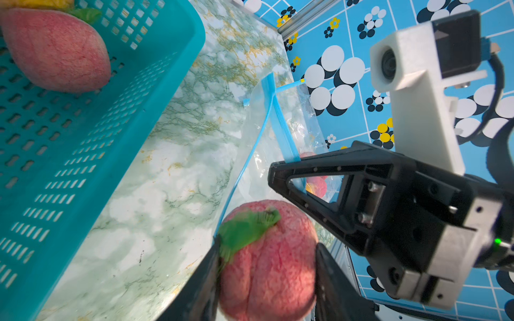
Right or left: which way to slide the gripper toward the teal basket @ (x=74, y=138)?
Left for the teal basket @ (x=74, y=138).
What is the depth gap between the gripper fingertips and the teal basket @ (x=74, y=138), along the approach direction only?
Something like 4in.
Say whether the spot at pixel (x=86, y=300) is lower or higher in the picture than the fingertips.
The spot at pixel (x=86, y=300) is lower in the picture.
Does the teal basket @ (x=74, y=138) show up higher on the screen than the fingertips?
Yes.
